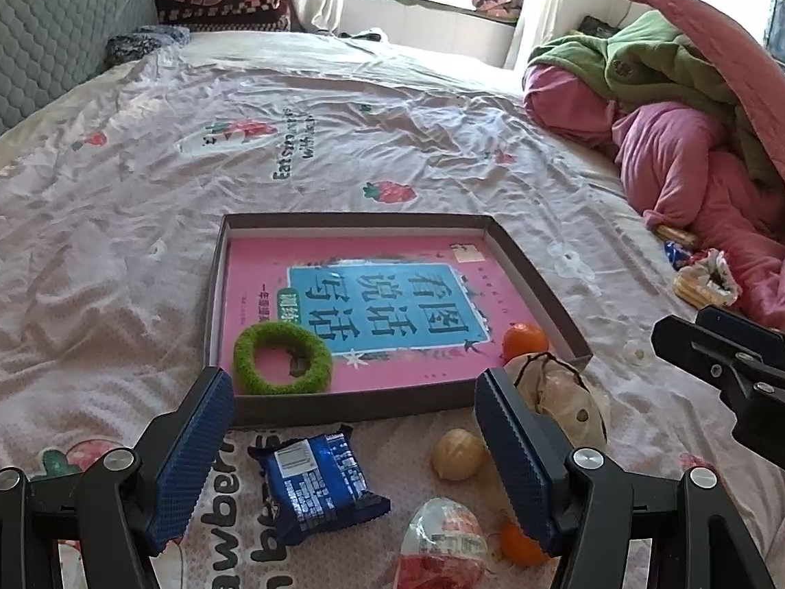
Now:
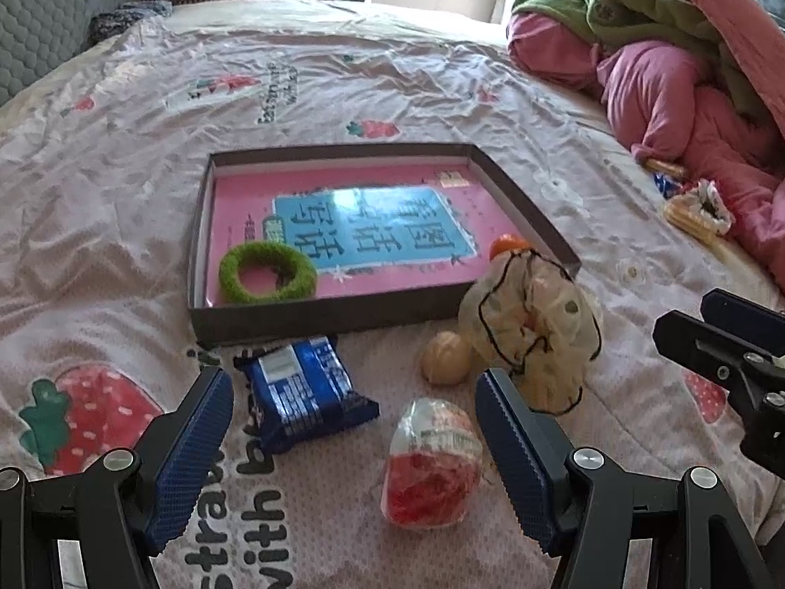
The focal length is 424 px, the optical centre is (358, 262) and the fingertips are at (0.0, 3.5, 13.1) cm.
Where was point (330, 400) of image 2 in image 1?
[345, 499]
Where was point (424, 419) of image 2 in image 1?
[434, 523]
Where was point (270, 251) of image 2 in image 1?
[286, 334]
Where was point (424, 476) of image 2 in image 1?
[432, 576]
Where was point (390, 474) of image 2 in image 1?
[400, 572]
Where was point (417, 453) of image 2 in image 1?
[427, 556]
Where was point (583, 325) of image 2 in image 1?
[591, 429]
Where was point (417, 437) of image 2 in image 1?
[428, 540]
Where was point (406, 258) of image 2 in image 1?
[421, 343]
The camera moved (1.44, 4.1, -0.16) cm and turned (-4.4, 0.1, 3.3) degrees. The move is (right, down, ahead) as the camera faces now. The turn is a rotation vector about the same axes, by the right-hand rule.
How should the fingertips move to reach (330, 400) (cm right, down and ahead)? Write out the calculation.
Same point in image 1: (345, 499)
Lens distortion: too large to triangulate
Estimated depth ~ 21.8 cm
Right of the camera ~ -1.5 cm
Down from the camera ~ 7.3 cm
Offset = (right, down, depth) - fingertips = (-1.5, 7.3, 21.8) - (0.0, 3.5, 13.1) = (-1.5, 3.8, 8.7) cm
Would closing now pinch that exact spot? no
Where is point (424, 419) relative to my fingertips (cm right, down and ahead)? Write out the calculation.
Same point in image 1: (434, 523)
Lens distortion: too large to triangulate
Estimated depth ~ 20.2 cm
Right of the camera ~ 3.3 cm
Down from the camera ~ 7.9 cm
Offset = (right, down, depth) - fingertips = (3.3, 7.9, 20.2) - (0.0, 3.5, 13.1) = (3.3, 4.4, 7.1) cm
Would closing now pinch that exact spot? no
